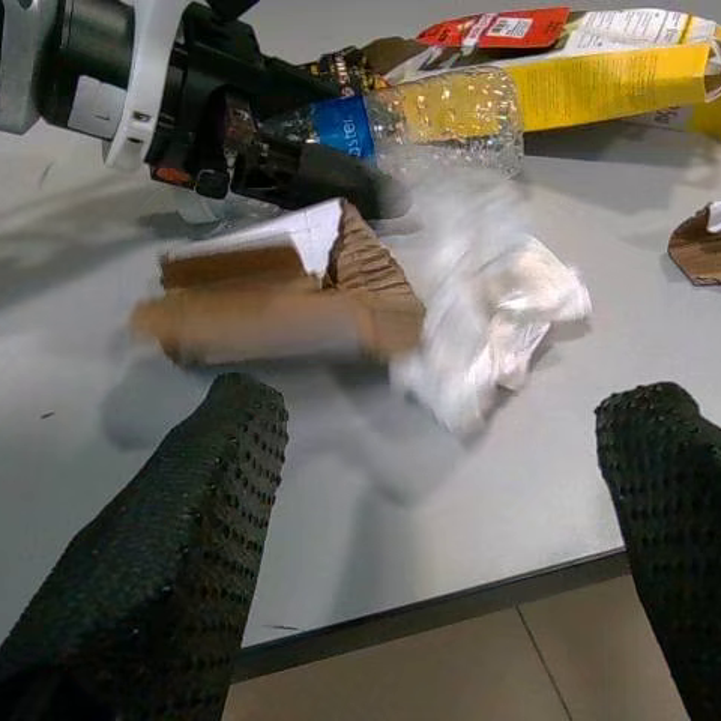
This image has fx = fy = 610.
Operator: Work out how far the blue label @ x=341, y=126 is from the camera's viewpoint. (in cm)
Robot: Close to 24.1 cm.
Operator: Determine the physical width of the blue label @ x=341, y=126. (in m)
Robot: Roughly 0.021 m.
